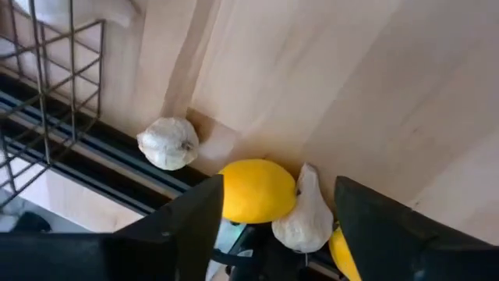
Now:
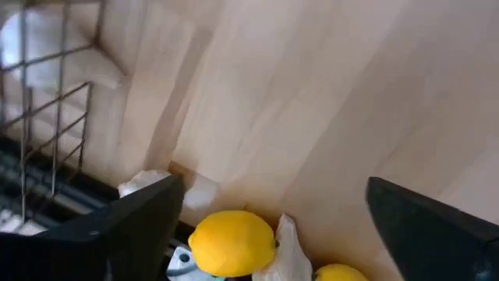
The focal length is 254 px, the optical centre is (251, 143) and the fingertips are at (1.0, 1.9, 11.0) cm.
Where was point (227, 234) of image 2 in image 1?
[248, 182]
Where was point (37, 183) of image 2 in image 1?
[53, 129]
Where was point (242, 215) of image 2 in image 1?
[262, 164]
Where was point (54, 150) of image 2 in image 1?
[72, 97]
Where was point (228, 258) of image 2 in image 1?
[248, 205]
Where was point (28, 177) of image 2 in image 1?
[47, 124]
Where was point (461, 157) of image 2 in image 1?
out of view
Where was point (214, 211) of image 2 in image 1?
[234, 160]
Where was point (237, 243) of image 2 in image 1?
[258, 191]
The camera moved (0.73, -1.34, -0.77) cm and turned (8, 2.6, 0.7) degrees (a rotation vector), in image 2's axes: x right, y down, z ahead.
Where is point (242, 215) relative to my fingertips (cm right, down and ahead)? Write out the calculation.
Same point in image 1: (262, 164)
Lens distortion: small
Without the rotation = (262, 164) rotated by (-8, -2.6, -0.7) degrees = (251, 200)
Shift in y = 200 − 215 = -15 px
Pixels from centre = 200 − 143 = 57 px
Depth = (focal length × move down − pixels from centre × move ahead) / shift = (254 × (-1.34) − 57 × (-0.77)) / (-15) = (-340.36 − (-43.89)) / (-15) = -296.47 / (-15) = 19.8 cm
Right of the camera = (x − centre x) × depth / focal length = (242 − 251) × 19.8 / 254 = -0.7 cm
Down from the camera = (y − centre y) × depth / focal length = (215 − 143) × 19.8 / 254 = 5.6 cm
From the fingertips = (right, down, depth) − fingertips = (-0.7, 5.6, 19.8) − (1.0, 1.9, 11.0) = (-1.7, 3.7, 8.8) cm
Would the fingertips close on that exact spot? no
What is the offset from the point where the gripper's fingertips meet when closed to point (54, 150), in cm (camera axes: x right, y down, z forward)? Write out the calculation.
Same point in image 1: (72, 97)
Lens distortion: small
Without the rotation = (72, 97) rotated by (-8, -2.6, -0.7) degrees = (57, 134)
Shift in y = 134 − 150 = -16 px
Pixels from centre = 134 − 143 = -9 px
Depth = (focal length × move down − pixels from centre × move ahead) / shift = (254 × (-1.34) − (-9) × (-0.77)) / (-16) = (-340.36 − 6.93) / (-16) = -347.29 / (-16) = 21.7 cm
Right of the camera ≈ -17.1 cm
Down from the camera ≈ 0.6 cm
From the fingertips = (right, down, depth) − fingertips = (-17.1, 0.6, 21.7) − (1.0, 1.9, 11.0) = (-18.1, -1.3, 10.7) cm
Would the fingertips close on that exact spot? no
